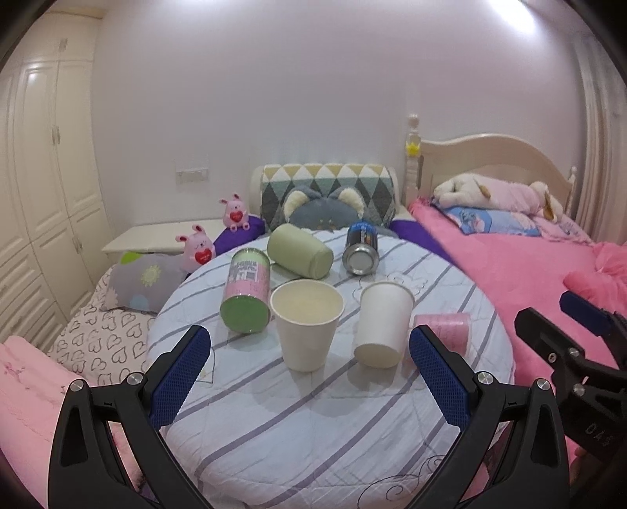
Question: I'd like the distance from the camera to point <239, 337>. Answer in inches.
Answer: 11.7 inches.

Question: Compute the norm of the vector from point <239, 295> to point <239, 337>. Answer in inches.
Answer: 2.5 inches.

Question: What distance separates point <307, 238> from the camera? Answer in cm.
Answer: 41.5 centimeters.

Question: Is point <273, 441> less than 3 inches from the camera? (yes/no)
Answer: No.

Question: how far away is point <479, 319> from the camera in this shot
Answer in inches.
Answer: 11.4 inches.

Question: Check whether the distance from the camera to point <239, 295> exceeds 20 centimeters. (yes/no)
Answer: Yes.

